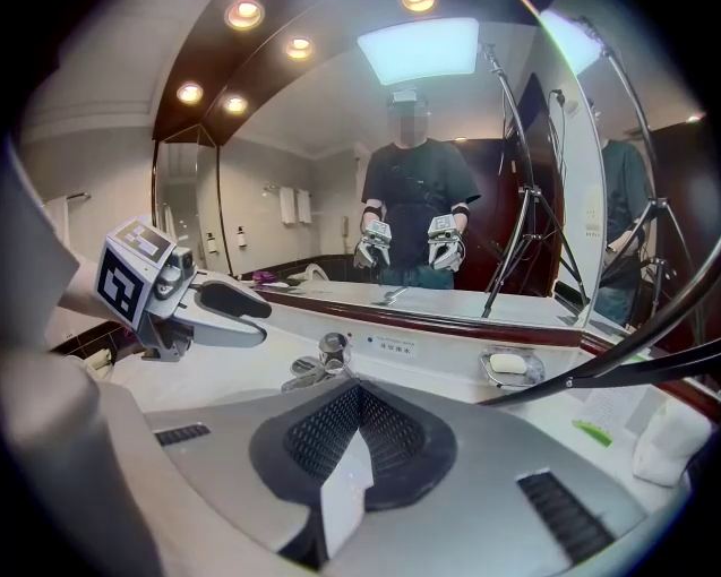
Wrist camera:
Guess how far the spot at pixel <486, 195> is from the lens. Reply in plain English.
Relative to the camera, the spot at pixel <486, 195> sits at a depth of 106.2 centimetres.
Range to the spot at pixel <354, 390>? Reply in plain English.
In camera coordinates, the spot at pixel <354, 390> has a depth of 9.2 centimetres.
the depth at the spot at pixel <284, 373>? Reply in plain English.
The distance from the camera to the spot at pixel <284, 373> comes out to 35.2 centimetres.
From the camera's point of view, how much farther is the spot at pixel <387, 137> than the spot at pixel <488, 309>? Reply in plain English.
In this image, the spot at pixel <387, 137> is behind the spot at pixel <488, 309> by roughly 117.3 centimetres.
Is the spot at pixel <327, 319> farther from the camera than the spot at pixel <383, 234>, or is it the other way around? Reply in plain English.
Between the spot at pixel <327, 319> and the spot at pixel <383, 234>, the one lying at greater depth is the spot at pixel <383, 234>.
